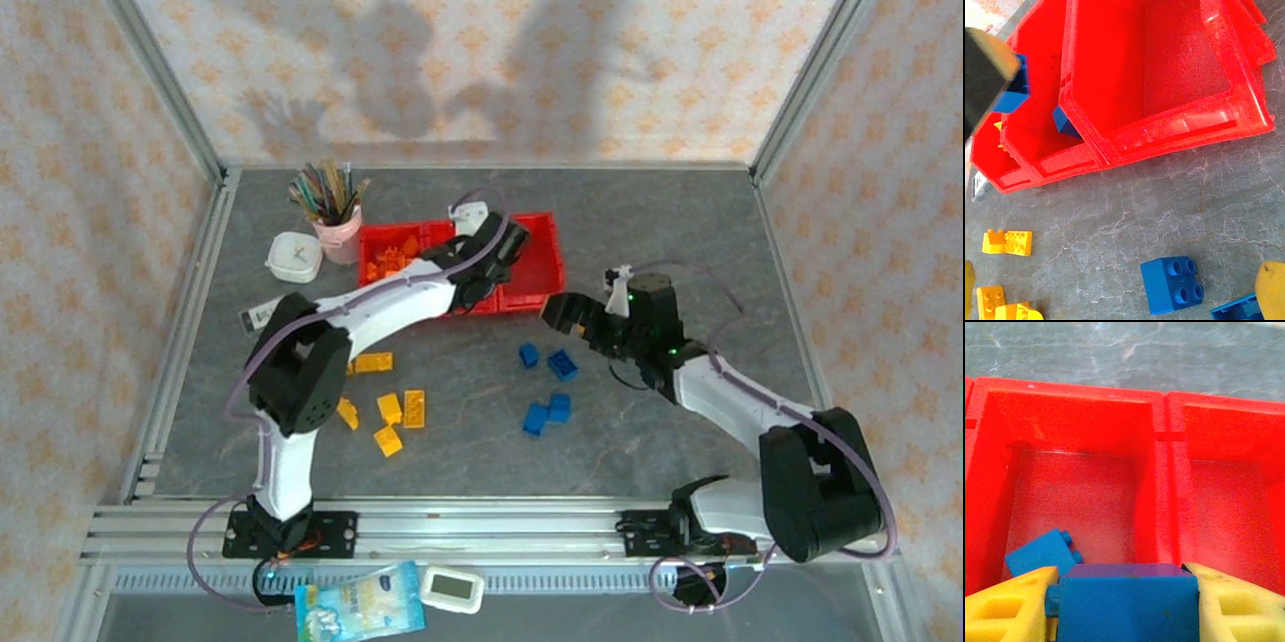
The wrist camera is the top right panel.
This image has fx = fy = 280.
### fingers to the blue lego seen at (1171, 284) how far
about 0.094 m

